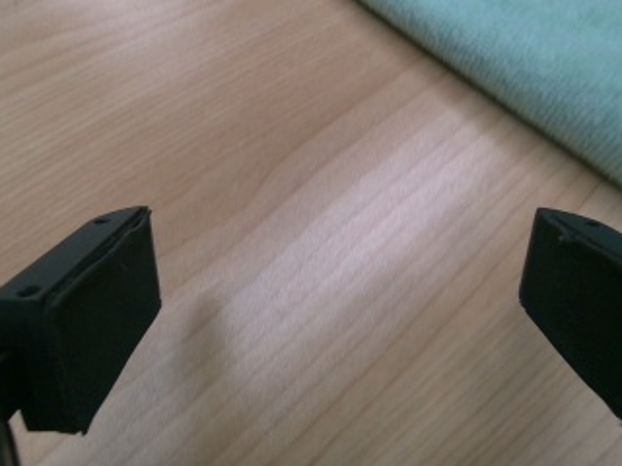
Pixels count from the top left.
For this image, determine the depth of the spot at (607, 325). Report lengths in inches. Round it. 3
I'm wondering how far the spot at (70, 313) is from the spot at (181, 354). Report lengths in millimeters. 53
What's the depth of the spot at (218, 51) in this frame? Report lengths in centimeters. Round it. 16
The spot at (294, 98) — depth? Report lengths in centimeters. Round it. 15
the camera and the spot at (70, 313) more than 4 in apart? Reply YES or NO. NO
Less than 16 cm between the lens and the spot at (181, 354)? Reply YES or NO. YES
